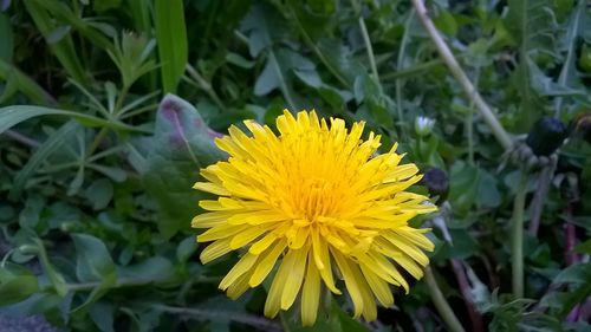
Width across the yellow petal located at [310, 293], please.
Edge to edge, the yellow petal located at [310, 293] spans 0.3cm.
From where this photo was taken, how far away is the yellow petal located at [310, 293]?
The depth at the yellow petal located at [310, 293] is 20.5cm.
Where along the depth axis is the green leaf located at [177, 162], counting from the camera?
Measured from the camera, the green leaf located at [177, 162] is 23.4cm away.
